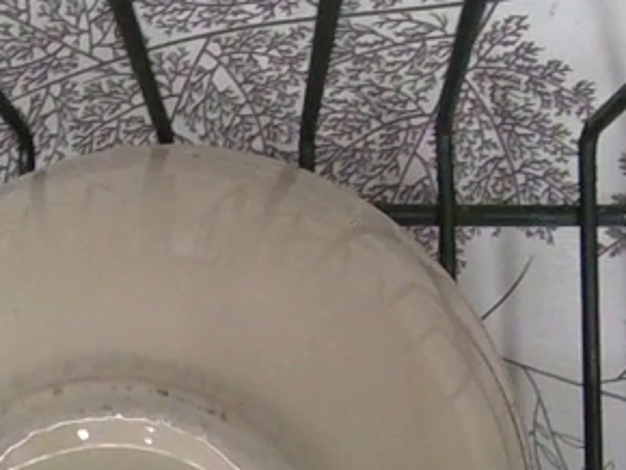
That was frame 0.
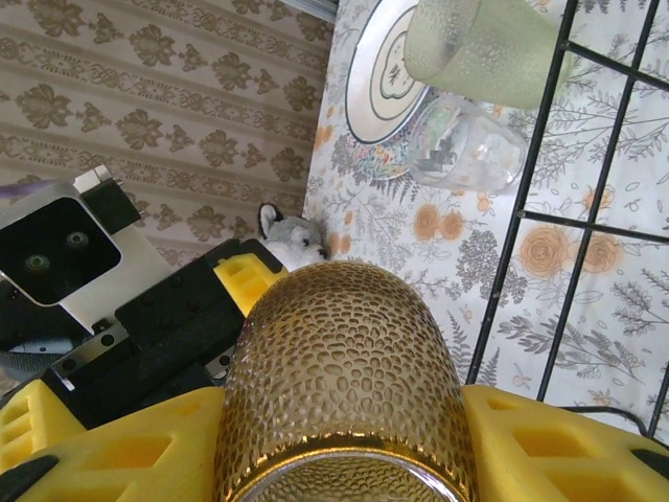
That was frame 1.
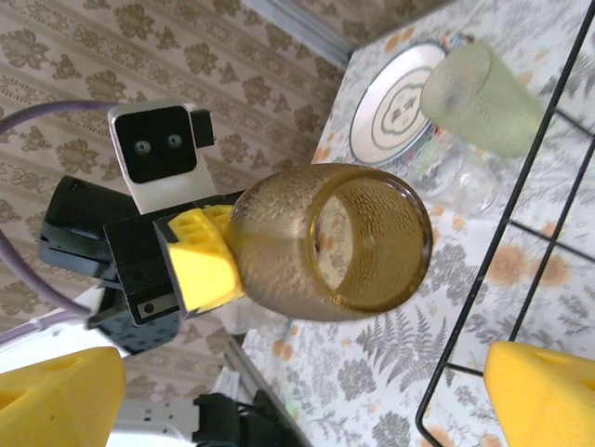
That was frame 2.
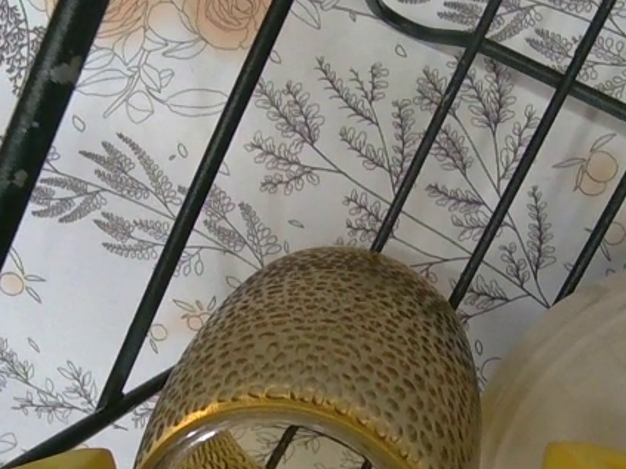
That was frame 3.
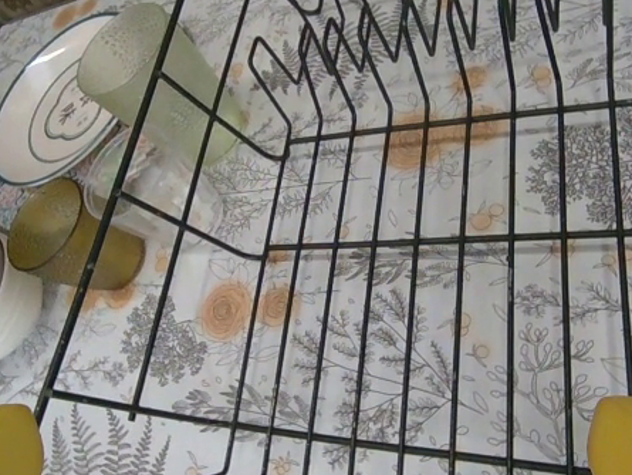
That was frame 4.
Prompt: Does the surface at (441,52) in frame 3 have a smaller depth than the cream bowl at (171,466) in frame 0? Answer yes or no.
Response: no

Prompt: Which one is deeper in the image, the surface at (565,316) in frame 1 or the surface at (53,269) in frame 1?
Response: the surface at (565,316) in frame 1

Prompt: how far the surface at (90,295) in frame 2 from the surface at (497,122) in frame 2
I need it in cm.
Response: about 41.2 centimetres

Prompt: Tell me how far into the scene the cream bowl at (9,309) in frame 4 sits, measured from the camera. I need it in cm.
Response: about 41.1 centimetres

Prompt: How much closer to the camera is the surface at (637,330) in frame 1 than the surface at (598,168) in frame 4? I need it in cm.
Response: 5.6 centimetres

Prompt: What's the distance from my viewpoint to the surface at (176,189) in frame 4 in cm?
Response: about 44.0 centimetres

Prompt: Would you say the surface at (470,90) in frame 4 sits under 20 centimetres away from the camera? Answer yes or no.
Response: no

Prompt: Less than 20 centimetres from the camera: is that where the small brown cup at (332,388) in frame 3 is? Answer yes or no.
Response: yes

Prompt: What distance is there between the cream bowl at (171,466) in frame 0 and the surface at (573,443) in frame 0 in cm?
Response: about 11.4 centimetres

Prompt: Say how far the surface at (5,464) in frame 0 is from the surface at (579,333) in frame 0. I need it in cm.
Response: about 12.7 centimetres

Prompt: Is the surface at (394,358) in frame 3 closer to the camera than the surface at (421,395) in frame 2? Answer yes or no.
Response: yes

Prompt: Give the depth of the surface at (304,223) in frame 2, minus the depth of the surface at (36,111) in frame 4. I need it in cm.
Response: -45.4 centimetres

